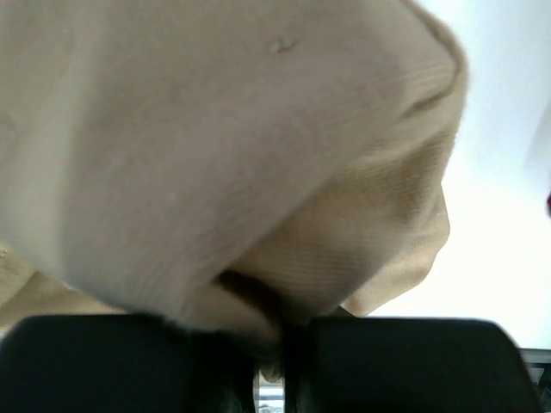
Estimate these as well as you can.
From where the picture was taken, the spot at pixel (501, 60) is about 301 mm away.
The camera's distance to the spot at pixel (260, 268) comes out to 63 mm.
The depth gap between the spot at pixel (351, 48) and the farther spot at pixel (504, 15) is 226 mm.
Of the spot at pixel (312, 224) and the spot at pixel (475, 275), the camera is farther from the spot at pixel (475, 275).
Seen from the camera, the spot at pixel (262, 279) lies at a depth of 63 mm.
